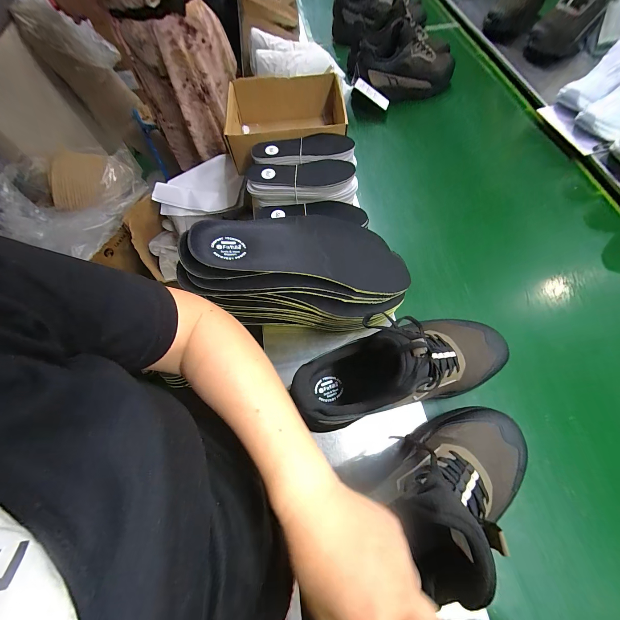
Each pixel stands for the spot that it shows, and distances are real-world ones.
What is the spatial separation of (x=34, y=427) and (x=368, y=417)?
0.446m

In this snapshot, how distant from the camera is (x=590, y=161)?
620 mm

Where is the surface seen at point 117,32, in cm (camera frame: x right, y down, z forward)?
(-53.1, -76.5, 74.1)

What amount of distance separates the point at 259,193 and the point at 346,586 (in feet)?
1.787

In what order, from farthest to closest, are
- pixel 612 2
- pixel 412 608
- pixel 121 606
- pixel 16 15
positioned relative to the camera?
pixel 16 15, pixel 612 2, pixel 412 608, pixel 121 606

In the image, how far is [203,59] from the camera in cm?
73.6

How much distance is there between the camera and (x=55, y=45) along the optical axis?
949 mm

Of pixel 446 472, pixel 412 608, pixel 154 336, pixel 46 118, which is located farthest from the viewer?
pixel 46 118

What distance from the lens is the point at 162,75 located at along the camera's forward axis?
0.781 meters

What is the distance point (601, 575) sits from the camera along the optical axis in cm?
32.8

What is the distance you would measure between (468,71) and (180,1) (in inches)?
33.33

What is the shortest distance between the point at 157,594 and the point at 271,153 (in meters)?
0.599

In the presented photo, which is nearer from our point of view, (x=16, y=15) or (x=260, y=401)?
(x=260, y=401)

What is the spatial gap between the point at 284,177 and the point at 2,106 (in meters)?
1.358

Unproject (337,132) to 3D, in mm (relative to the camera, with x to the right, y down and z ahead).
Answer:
(57, -362, 549)

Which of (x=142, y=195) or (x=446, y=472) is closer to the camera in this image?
(x=446, y=472)

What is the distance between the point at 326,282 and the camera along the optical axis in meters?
0.362

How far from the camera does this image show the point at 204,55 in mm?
726

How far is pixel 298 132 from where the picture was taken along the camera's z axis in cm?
54.3

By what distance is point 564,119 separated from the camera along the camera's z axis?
25.87 inches

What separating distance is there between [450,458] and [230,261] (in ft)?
1.121

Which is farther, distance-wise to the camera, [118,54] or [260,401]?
[118,54]

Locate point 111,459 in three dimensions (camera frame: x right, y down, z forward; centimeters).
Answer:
(-9.6, 7.3, 13.0)
